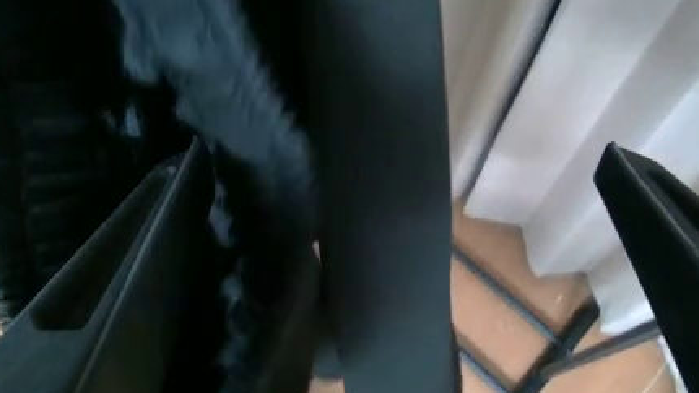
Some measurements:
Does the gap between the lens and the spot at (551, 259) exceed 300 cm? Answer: no
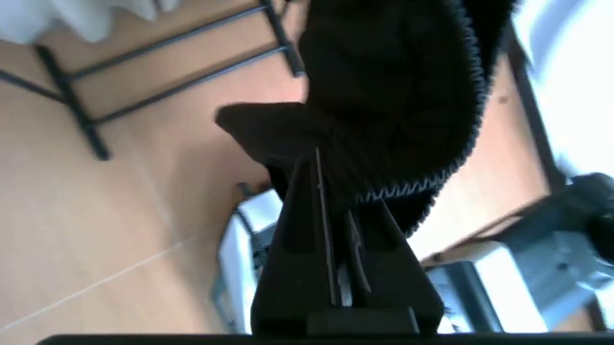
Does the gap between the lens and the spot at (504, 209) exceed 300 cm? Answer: no
